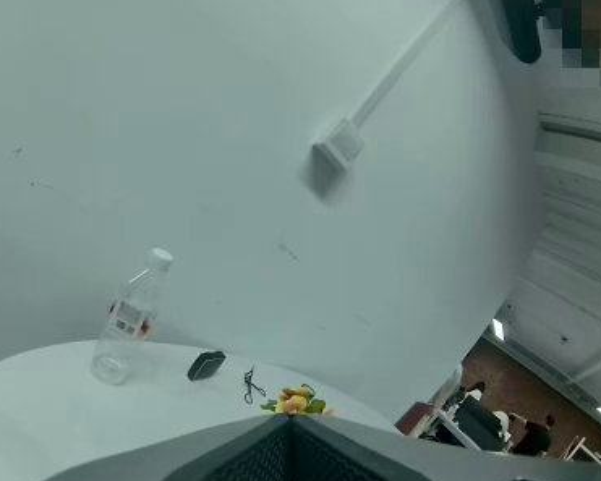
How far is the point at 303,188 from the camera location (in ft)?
1.842

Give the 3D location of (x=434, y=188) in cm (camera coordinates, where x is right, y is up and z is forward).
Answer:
(44.4, 18.6, 77.2)

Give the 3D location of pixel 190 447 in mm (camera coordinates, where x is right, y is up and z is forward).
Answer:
(-37, -65, 57)

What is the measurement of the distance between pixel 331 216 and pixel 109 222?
48.4 cm

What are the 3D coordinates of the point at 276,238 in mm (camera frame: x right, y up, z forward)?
(-56, 4, 566)

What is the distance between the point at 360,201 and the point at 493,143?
757 millimetres

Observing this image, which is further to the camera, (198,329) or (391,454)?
(198,329)

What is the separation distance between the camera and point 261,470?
62mm

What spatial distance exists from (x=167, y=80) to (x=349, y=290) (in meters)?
0.677

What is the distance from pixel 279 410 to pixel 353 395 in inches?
32.57

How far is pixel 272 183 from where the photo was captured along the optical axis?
526 millimetres

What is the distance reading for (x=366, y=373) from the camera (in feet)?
3.104

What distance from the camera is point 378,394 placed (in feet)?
3.527

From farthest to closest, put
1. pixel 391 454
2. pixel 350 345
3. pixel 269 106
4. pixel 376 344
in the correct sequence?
pixel 376 344
pixel 350 345
pixel 269 106
pixel 391 454

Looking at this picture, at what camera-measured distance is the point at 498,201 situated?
1.035m

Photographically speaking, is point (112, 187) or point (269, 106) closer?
point (112, 187)

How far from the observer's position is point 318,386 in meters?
0.717

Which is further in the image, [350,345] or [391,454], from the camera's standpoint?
[350,345]

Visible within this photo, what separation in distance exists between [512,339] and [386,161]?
570.6 cm

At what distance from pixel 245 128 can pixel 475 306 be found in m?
1.591

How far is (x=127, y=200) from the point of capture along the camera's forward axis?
401 mm

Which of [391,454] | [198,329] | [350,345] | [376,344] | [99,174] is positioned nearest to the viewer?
[391,454]

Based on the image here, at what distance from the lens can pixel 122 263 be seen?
42.0 centimetres
